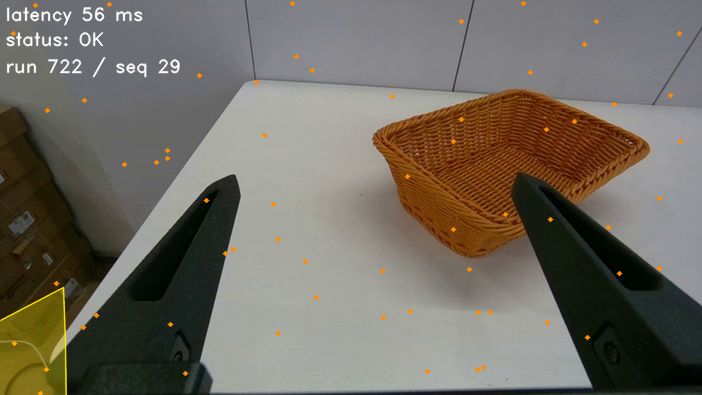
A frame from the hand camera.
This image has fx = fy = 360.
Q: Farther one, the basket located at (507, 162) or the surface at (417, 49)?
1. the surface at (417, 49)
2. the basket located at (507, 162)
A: 1
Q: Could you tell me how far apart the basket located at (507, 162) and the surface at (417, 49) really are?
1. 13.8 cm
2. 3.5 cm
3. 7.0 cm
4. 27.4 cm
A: 4
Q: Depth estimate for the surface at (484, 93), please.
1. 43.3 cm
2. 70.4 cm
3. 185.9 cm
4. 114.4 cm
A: 2
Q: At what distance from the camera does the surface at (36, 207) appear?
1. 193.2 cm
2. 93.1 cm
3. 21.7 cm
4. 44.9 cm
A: 2
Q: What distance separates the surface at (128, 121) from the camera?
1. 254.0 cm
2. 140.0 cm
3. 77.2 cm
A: 3
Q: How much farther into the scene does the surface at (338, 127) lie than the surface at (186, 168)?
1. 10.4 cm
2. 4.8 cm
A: 1
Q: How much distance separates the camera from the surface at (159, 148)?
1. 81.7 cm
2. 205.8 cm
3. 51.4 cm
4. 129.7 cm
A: 1
